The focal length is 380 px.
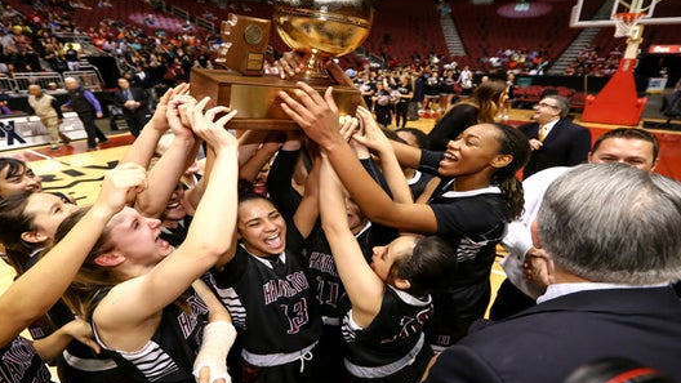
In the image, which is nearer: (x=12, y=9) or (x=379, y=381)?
(x=379, y=381)

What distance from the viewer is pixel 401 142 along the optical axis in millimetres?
2755

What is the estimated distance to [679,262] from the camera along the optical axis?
843 millimetres

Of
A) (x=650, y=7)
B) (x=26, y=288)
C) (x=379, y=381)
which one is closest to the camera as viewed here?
(x=26, y=288)

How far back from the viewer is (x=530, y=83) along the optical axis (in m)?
17.6

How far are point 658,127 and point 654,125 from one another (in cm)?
20

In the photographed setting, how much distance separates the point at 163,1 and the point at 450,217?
28.5 meters

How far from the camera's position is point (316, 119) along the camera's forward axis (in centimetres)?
133

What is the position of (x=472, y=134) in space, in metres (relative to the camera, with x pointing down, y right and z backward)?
(-0.28, 0.65, -1.89)

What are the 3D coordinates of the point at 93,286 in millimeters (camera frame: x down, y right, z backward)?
(348, -901, -1387)

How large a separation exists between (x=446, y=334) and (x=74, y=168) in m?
8.07

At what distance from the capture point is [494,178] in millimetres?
2007

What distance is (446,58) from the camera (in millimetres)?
23958

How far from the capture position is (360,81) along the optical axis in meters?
11.7

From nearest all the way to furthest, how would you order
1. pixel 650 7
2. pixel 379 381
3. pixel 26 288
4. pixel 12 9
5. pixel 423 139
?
pixel 26 288, pixel 379 381, pixel 423 139, pixel 650 7, pixel 12 9

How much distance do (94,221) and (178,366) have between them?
68 cm

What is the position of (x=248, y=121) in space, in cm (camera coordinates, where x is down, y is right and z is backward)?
(-24, -32, -133)

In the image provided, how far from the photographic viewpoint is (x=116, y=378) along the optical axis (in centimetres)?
176

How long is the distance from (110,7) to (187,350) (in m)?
25.5

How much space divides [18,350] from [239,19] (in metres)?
1.45

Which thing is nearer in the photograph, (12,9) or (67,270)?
(67,270)

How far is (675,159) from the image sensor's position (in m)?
8.10

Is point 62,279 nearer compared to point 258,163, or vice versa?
point 62,279
